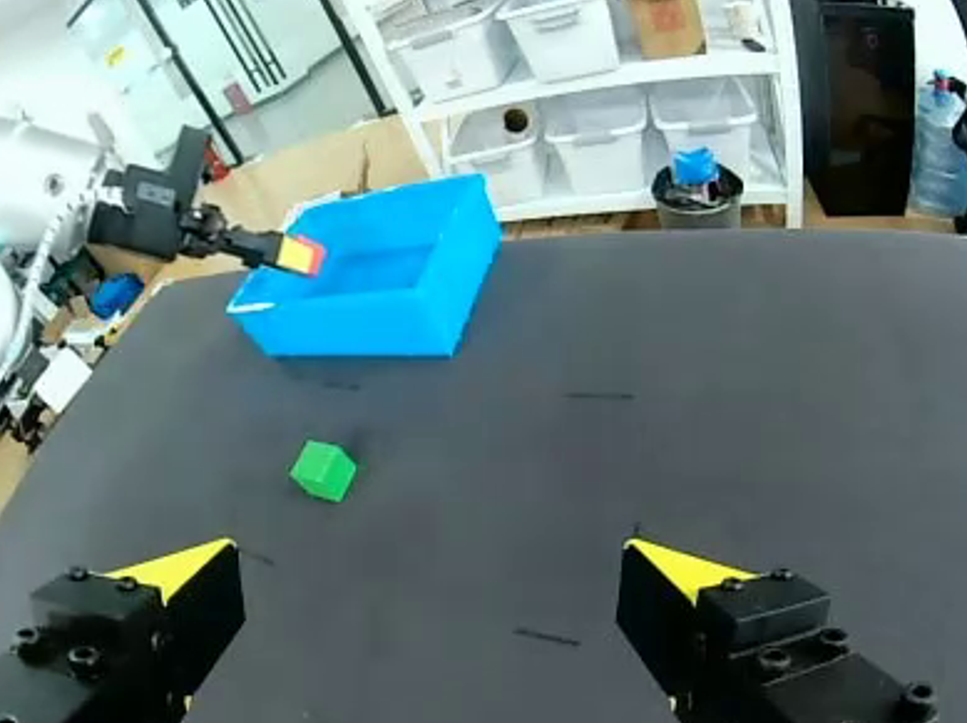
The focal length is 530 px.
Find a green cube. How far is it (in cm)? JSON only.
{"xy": [326, 470], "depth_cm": 34.9}
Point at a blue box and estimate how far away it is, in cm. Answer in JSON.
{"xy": [371, 274], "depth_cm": 54.6}
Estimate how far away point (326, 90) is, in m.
3.330
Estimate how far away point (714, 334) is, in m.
0.334
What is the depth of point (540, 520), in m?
0.297
